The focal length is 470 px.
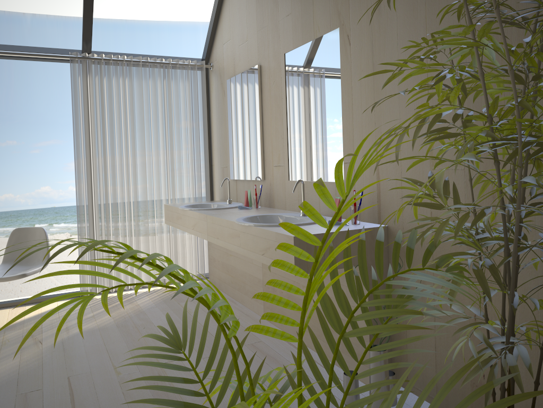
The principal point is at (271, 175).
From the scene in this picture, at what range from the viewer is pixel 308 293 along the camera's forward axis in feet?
2.31

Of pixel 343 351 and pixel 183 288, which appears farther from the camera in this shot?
pixel 343 351

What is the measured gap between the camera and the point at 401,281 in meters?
0.84

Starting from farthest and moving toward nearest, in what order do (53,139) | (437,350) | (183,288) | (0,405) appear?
(53,139), (0,405), (437,350), (183,288)

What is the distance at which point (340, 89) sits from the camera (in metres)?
2.63

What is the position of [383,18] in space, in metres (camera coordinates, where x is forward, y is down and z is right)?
(2.28, -0.76, 0.54)

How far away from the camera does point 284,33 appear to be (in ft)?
10.4

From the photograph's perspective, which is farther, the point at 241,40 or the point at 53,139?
the point at 53,139

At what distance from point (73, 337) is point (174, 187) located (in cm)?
162

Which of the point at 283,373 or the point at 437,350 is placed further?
the point at 283,373

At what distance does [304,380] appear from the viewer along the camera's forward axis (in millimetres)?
888

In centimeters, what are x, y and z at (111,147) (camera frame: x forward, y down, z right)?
(413, -24, -141)

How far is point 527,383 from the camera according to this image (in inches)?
65.8

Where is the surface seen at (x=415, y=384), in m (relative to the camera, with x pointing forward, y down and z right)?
(2.18, 0.97, 0.67)

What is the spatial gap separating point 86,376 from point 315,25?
2362 mm

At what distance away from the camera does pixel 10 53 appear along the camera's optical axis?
3747 millimetres

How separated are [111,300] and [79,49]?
450 inches

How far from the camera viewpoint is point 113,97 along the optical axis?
4093mm

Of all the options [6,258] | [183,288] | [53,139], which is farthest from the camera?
[53,139]

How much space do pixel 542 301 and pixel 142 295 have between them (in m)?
3.56

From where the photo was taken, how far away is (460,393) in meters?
1.95

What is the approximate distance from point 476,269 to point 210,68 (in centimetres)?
382

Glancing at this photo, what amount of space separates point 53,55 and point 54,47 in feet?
35.1
